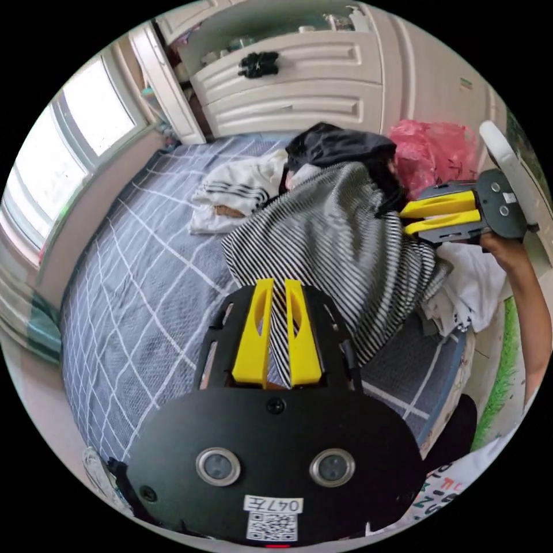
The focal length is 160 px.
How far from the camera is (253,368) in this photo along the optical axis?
6.4 centimetres

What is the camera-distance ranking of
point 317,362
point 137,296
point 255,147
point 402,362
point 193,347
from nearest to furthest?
point 317,362 → point 402,362 → point 193,347 → point 137,296 → point 255,147

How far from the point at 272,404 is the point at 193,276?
14.99 inches

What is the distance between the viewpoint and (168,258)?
406 mm

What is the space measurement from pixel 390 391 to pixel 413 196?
448 mm

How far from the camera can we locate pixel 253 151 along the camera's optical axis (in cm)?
55.2

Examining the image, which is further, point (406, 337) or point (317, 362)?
point (406, 337)

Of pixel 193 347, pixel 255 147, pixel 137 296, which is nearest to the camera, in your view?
pixel 193 347

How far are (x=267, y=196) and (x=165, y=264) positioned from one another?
1.120ft

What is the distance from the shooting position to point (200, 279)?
0.36m

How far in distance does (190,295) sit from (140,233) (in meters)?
0.45

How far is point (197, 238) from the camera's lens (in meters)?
0.41

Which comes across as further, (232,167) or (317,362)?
(232,167)

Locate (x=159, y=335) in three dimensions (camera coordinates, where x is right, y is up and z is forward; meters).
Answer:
(-0.289, -0.130, 0.320)

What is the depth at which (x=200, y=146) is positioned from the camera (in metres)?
0.69

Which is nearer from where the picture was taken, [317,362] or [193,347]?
[317,362]

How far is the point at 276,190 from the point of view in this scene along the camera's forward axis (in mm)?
347

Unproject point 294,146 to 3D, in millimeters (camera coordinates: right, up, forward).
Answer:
(38, 329, 312)

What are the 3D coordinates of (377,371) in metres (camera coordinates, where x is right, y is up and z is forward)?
(0.172, -0.156, 0.226)

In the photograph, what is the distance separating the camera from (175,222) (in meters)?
0.47

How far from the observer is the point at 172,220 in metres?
0.48

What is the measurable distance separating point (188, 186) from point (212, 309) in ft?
1.86

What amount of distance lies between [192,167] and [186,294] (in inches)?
27.20
